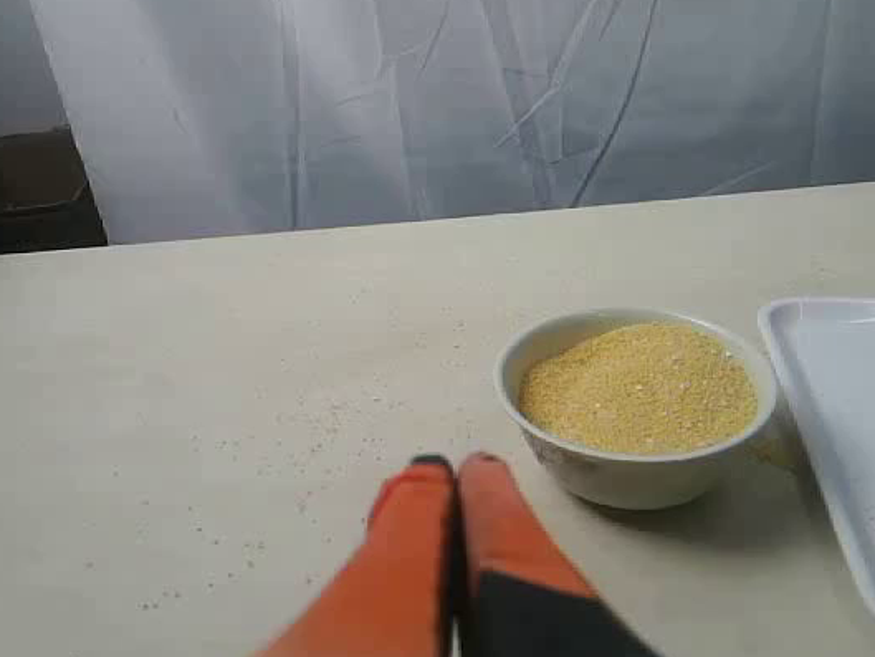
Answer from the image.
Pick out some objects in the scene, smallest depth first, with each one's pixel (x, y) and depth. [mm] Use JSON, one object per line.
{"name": "white bowl", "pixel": [634, 482], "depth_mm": 341}
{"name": "yellow grain", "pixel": [647, 388], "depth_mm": 387}

